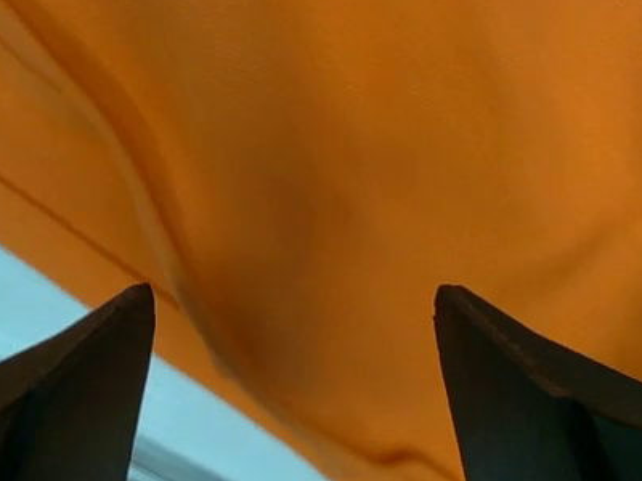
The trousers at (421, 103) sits 7.4 cm from the gripper's fingertips.
